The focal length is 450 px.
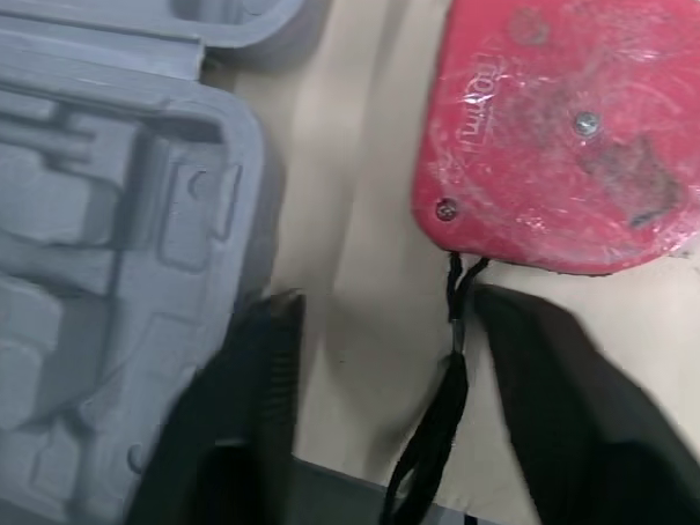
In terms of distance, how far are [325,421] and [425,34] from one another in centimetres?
9.4

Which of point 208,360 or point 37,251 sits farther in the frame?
point 37,251

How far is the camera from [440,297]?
104 millimetres

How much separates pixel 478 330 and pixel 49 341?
0.099 meters

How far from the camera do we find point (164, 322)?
0.109 m

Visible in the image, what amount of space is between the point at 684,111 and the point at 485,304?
52mm

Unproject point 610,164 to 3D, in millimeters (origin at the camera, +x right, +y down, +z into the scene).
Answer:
(50, -19, 87)

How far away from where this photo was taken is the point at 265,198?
0.095 m

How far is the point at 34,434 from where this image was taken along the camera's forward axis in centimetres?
11.5

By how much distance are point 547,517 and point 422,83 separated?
0.091 m

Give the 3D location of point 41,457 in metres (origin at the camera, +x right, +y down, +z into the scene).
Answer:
(-0.079, 0.050, 0.116)

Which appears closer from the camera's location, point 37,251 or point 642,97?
point 642,97

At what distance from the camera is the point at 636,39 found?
8.6 centimetres

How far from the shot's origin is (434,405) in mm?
103

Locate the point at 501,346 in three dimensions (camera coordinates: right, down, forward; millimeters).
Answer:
(32, 18, 95)

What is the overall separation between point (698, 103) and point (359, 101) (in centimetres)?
6.8

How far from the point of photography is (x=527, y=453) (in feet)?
0.280

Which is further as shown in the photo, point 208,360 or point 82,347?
point 82,347

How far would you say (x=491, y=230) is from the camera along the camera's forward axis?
9.2 centimetres

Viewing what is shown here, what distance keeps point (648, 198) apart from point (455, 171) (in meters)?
0.037

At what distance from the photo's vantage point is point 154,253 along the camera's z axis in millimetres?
108
